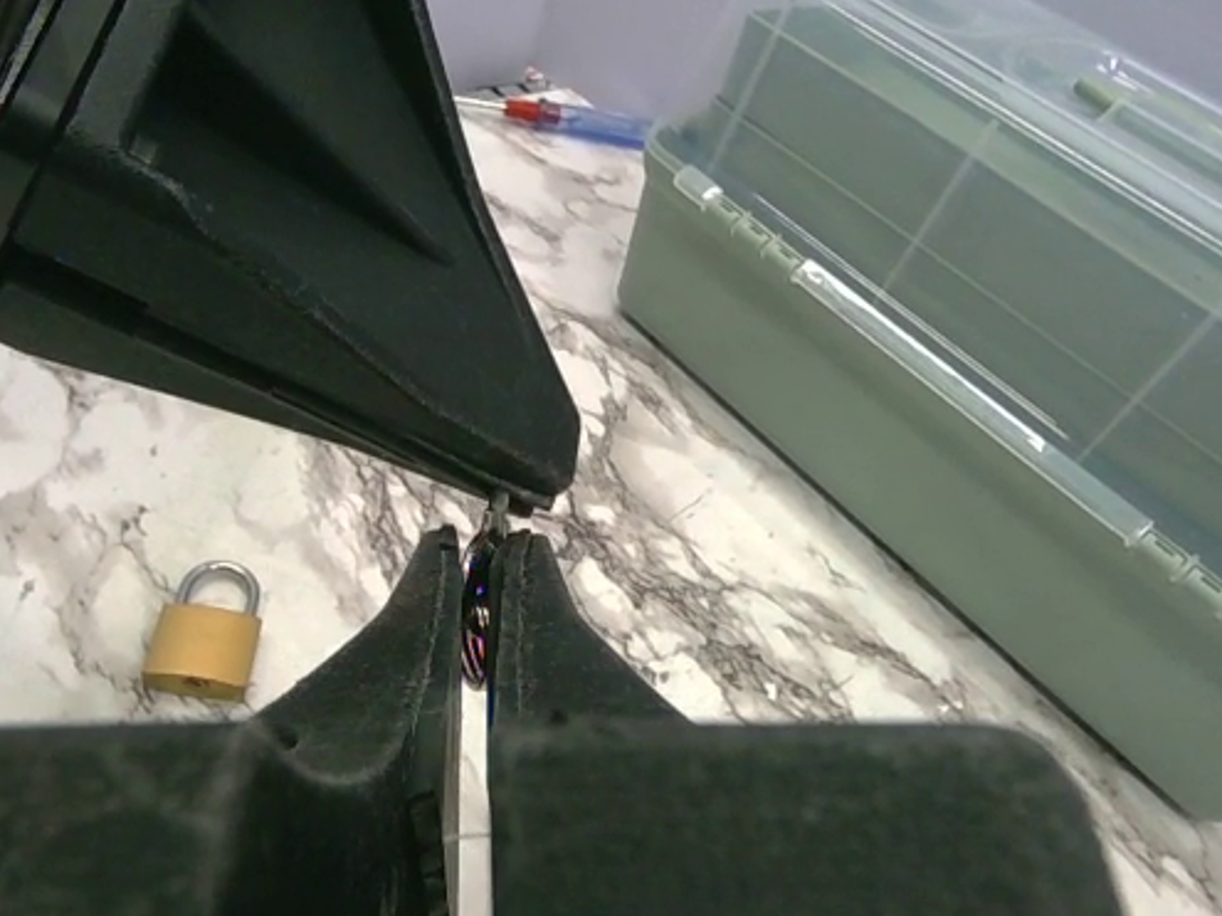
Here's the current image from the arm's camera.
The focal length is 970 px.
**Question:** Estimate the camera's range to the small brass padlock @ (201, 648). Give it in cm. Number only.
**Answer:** 35

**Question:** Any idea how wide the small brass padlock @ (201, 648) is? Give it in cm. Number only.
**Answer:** 4

